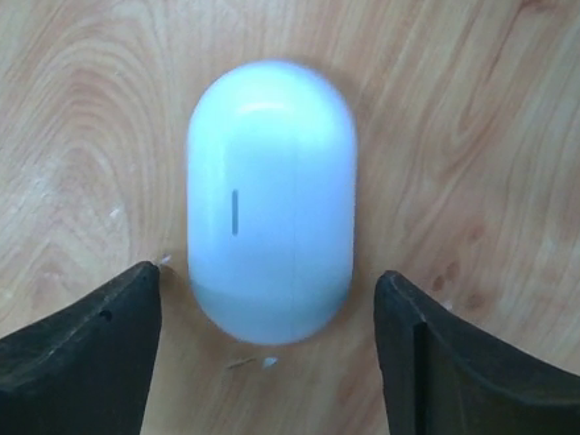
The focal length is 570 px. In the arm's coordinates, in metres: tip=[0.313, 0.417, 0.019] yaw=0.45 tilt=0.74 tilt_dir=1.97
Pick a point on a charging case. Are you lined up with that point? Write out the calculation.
Charging case: at (273, 199)
Spot straight below the gripper: (265, 281)
Error right in the image ≈ 0.002 m
Error up in the image ≈ 0.023 m
Image right, in the arm's axes = (cos(yaw), sin(yaw)) = (cos(0.45), sin(0.45)) = (0.900, 0.435)
Image up, in the arm's axes = (-sin(yaw), cos(yaw)) = (-0.435, 0.900)
Move = error right * image right + error up * image up = 0.002 * (0.900, 0.435) + 0.023 * (-0.435, 0.900) = (-0.008, 0.022) m
New position = tip + move = (0.313, 0.417) + (-0.008, 0.022) = (0.305, 0.439) m
Distance to move = sqrt((-0.008)^2 + 0.022^2) = 0.023 m
Lined up (within 0.02 m)? 0.023 >= 0.02, so no
